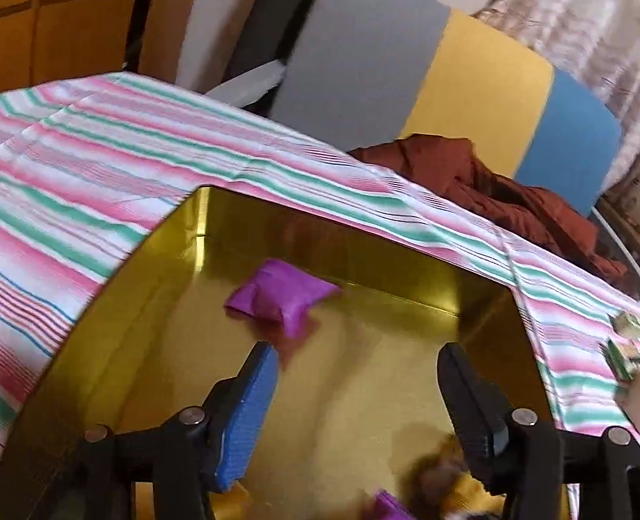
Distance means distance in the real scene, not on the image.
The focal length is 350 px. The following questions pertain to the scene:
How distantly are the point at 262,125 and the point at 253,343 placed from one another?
362mm

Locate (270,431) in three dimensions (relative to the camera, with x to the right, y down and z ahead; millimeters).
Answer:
(-31, 98, 179)

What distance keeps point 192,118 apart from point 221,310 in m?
0.330

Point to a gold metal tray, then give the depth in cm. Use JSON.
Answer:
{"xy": [482, 313], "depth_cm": 27.6}

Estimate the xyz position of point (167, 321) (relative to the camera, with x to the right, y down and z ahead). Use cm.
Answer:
(-10.2, 4.1, 21.3)

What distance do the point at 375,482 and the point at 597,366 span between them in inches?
12.45

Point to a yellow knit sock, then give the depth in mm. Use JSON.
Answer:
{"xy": [467, 489], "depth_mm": 134}

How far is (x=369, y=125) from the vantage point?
0.905 m

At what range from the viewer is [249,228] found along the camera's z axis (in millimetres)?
268

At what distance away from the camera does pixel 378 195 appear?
1.316ft

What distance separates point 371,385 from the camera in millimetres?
220

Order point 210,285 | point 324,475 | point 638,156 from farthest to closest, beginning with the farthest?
point 638,156 → point 210,285 → point 324,475

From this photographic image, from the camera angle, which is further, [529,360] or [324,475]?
[529,360]

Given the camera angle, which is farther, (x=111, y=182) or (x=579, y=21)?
(x=579, y=21)

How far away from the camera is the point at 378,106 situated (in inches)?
34.50

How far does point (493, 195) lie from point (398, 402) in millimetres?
538

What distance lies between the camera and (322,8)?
2.562 feet

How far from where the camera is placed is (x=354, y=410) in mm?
203

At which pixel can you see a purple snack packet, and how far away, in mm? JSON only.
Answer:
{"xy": [279, 299], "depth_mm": 223}

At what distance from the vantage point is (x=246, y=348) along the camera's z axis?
216mm
